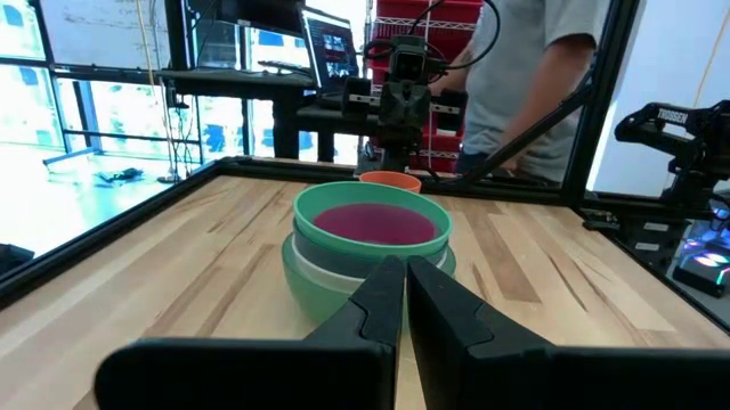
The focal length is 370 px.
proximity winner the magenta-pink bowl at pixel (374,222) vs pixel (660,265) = magenta-pink bowl at pixel (374,222)
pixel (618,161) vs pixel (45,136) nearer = pixel (618,161)
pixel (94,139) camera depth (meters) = 3.37
